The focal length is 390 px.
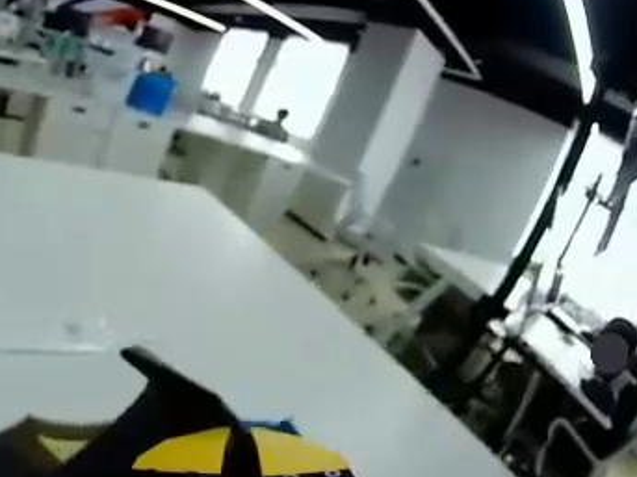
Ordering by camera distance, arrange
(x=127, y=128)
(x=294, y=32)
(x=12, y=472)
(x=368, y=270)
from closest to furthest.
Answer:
(x=12, y=472)
(x=127, y=128)
(x=368, y=270)
(x=294, y=32)

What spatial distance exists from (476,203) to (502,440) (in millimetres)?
2974

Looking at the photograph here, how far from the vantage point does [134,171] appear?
2.121m

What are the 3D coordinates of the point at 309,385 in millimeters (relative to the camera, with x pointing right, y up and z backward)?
(-7, -175, -452)

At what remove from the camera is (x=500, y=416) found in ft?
5.798

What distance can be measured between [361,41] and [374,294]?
2.849 metres

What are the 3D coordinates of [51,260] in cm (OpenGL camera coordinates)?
(-33.2, -2.4, -41.2)

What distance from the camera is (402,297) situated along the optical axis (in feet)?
8.012

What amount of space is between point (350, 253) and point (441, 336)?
1311 mm

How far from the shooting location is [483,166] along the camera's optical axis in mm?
4130

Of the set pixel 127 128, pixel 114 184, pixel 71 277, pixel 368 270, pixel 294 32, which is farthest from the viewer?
pixel 294 32

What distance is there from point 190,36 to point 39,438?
6404mm

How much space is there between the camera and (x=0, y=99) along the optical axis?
304.4cm

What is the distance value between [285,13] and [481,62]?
8.541 ft

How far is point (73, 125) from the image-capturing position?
5.775 feet

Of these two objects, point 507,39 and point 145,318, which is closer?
point 145,318

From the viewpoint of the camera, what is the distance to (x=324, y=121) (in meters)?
4.284

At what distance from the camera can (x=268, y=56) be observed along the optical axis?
5424mm

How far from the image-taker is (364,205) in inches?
165.01

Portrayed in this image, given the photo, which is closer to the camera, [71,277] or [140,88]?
[71,277]

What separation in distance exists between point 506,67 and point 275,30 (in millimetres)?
3351

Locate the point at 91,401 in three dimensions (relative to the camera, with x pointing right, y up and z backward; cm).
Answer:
(-18.5, -13.8, -27.0)

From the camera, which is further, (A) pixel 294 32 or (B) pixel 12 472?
(A) pixel 294 32
